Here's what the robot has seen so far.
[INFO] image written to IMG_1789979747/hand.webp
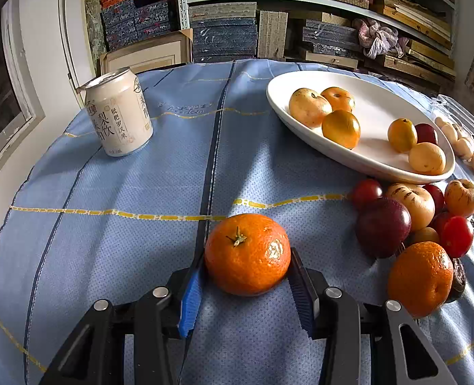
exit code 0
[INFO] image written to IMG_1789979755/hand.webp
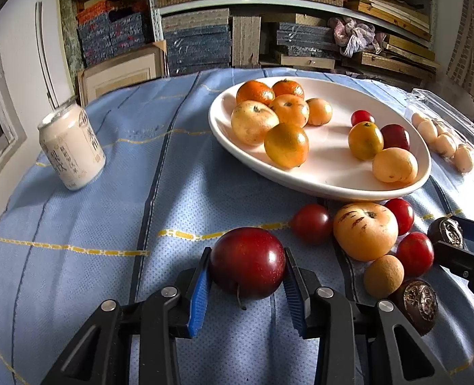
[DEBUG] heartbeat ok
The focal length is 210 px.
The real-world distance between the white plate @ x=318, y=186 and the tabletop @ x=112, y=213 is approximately 17.3 centimeters.
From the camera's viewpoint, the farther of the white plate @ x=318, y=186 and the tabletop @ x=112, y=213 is the tabletop.
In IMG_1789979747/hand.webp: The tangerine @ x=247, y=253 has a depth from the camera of 9.3 centimeters.
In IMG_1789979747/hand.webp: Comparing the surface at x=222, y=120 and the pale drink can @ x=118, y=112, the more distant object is the surface at x=222, y=120.
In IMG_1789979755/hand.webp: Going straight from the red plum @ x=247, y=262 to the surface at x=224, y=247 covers 1.4 centimeters.
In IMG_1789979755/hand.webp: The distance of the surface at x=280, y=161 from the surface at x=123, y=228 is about 14.3 centimeters.
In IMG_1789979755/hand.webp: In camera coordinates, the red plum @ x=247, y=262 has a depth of 9.3 centimeters.
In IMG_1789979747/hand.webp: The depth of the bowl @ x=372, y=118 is 23.6 centimeters.
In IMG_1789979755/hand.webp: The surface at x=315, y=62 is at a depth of 103.7 centimeters.
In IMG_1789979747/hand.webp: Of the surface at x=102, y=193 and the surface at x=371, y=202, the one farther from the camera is the surface at x=102, y=193.
